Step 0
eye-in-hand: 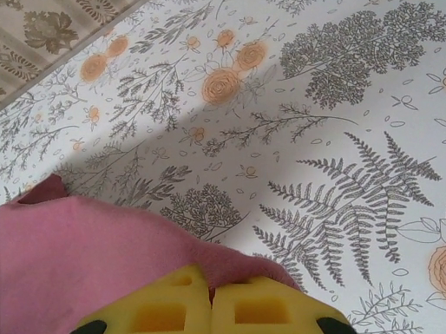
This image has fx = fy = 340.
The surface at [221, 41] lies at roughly 343 millimeters from the camera.
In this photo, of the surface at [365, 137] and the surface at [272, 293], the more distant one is the surface at [365, 137].
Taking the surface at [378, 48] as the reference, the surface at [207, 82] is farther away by 53 millimeters.
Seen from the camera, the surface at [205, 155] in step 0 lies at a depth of 311 millimeters.
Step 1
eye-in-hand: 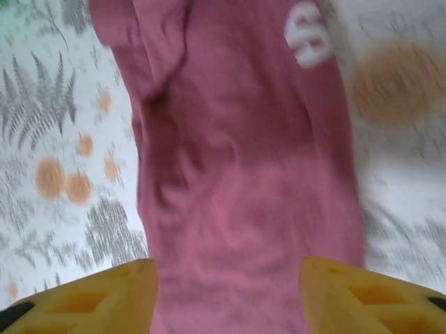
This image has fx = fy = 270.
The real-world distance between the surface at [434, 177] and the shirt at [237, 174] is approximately 108 millimeters.
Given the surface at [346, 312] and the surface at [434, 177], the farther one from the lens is the surface at [434, 177].
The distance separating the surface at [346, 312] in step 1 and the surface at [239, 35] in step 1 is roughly 163 millimeters.
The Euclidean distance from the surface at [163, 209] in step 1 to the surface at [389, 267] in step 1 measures 137 millimeters.
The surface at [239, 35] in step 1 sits 173 millimeters from the camera.
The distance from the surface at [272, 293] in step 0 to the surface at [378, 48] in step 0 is 269 millimeters.
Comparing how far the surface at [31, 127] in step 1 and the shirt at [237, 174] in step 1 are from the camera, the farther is the surface at [31, 127] in step 1.
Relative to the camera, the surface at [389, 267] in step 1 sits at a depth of 149 millimeters.
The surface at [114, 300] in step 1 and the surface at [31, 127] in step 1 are 277 millimeters apart.
